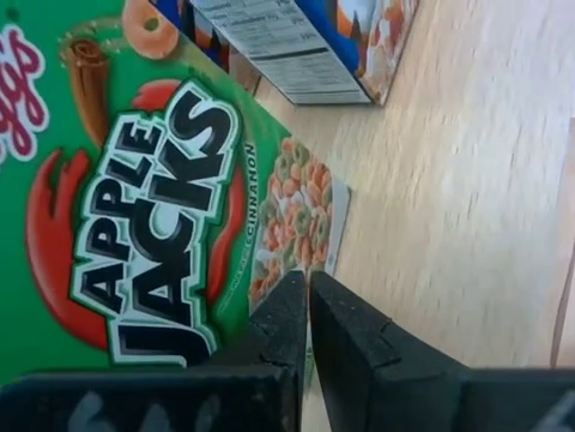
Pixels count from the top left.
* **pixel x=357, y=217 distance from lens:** 0.134 m
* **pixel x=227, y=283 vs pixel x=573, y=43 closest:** Pixel x=227, y=283
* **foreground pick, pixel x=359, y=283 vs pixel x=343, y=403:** Pixel x=343, y=403
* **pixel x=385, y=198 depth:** 0.131 m
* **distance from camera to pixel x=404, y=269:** 0.120 m
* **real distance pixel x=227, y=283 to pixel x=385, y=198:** 0.066 m
